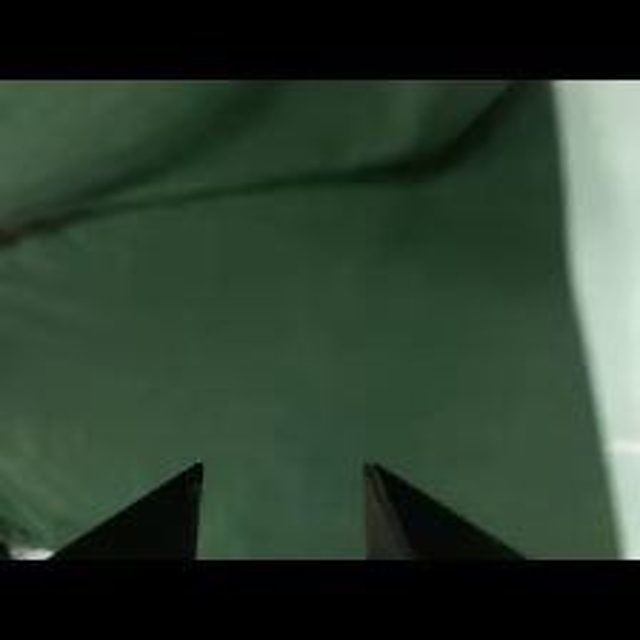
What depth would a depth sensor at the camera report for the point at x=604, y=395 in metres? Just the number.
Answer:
0.202
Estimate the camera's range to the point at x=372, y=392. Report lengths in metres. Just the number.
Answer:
0.254
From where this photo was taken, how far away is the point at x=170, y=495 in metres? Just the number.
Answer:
0.166
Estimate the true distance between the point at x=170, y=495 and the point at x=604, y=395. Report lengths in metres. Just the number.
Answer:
0.135
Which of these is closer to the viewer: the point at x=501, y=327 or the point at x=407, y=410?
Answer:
point at x=501, y=327
